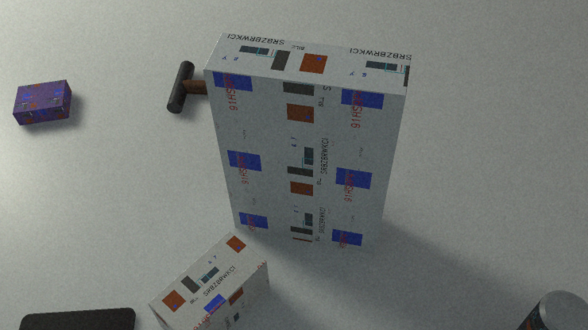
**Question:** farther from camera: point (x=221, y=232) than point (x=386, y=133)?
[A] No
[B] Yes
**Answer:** [B] Yes

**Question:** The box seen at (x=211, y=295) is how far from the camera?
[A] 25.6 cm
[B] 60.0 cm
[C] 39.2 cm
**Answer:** [B] 60.0 cm

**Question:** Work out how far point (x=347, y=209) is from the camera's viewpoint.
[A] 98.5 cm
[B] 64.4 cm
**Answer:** [B] 64.4 cm

